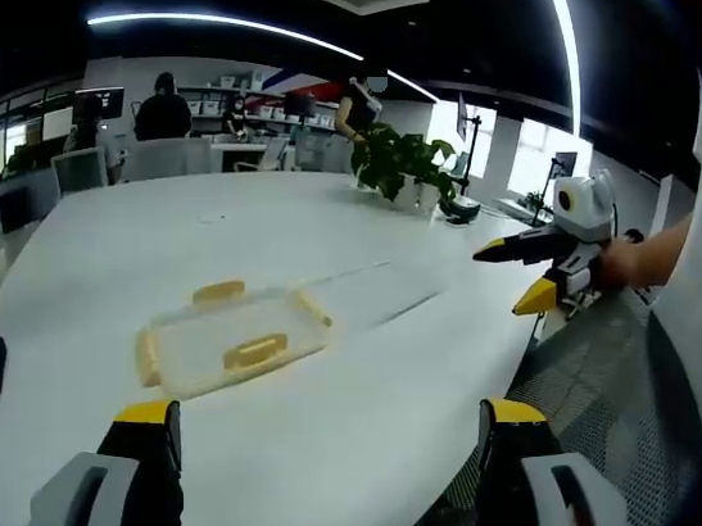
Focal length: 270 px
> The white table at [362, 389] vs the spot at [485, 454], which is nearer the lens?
spot at [485, 454]
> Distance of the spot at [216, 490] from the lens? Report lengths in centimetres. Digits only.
11.3
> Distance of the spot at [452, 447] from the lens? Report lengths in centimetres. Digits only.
17.7
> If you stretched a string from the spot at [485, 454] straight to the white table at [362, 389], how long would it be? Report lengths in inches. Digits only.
6.6
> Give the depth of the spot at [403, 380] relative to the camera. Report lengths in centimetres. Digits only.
24.3
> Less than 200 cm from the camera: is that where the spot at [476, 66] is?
Nope.
